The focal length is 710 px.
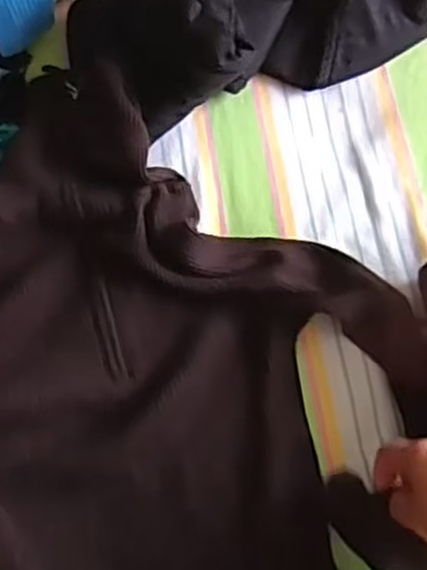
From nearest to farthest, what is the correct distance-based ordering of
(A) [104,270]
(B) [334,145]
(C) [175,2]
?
(C) [175,2] → (A) [104,270] → (B) [334,145]

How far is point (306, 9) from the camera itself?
2.465ft

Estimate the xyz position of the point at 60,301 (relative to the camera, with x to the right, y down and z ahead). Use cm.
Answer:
(-14.8, 1.5, 68.4)

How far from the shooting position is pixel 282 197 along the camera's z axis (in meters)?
0.734

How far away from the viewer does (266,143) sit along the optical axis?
74.8 cm

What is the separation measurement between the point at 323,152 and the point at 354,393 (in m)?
0.245

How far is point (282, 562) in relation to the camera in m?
0.632

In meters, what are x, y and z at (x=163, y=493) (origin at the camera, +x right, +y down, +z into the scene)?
(-0.045, 0.177, 0.646)

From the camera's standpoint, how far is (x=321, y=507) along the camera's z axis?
2.121 feet

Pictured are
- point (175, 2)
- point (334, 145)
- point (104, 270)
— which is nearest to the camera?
point (175, 2)

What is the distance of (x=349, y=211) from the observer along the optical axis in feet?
2.418

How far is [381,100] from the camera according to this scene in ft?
2.521

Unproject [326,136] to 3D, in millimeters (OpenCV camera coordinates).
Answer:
(120, -161, 760)

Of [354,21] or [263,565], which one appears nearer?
[263,565]

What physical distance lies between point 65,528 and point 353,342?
0.308 metres

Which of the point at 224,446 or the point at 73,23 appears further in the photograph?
the point at 73,23

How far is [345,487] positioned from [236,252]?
8.76 inches

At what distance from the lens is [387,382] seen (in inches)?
27.41

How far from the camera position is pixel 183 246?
680 millimetres

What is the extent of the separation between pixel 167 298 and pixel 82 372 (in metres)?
0.104

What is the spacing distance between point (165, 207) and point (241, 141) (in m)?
0.122

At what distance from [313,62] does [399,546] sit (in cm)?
46.0
